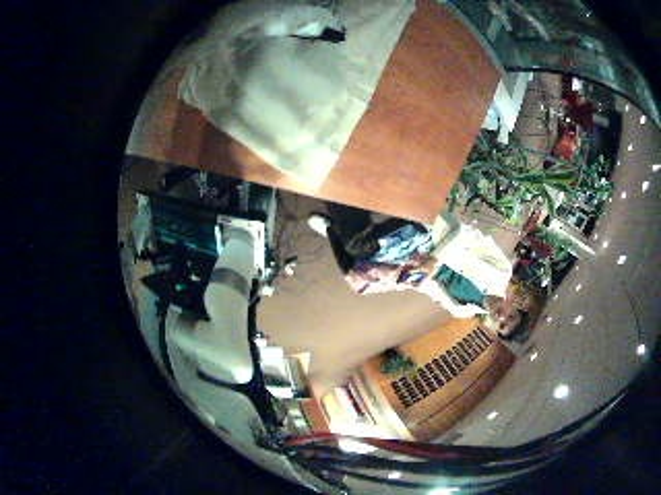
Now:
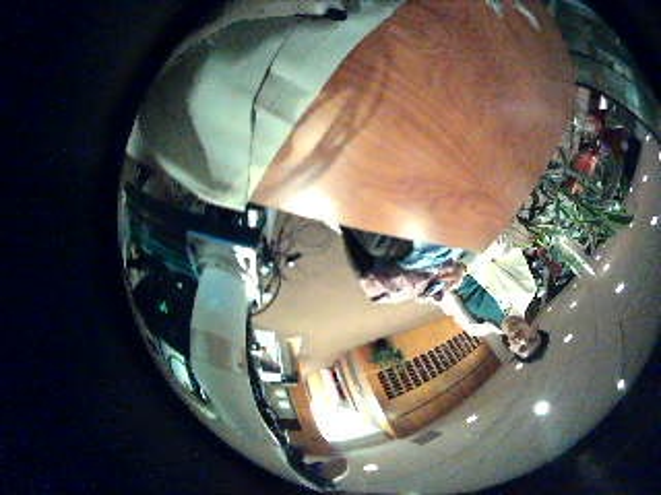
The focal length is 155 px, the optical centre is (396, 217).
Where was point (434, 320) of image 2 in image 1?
[439, 323]
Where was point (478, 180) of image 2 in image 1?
[390, 166]
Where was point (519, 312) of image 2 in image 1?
[496, 291]
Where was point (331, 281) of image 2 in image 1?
[330, 289]
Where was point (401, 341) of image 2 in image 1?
[411, 348]
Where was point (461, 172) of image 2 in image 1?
[374, 162]
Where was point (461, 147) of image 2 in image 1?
[368, 149]
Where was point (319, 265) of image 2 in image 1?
[316, 272]
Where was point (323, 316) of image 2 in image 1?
[327, 327]
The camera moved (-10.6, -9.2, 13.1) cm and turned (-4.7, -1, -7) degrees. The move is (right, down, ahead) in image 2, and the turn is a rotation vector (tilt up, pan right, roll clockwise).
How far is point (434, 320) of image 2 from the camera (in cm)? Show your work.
In image 1: (439, 323)
Lens distortion: too large to triangulate
Estimated depth ≈ 427.2 cm
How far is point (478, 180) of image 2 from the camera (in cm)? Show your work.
In image 1: (390, 166)
Lens distortion: too large to triangulate
Estimated depth ≈ 19.7 cm
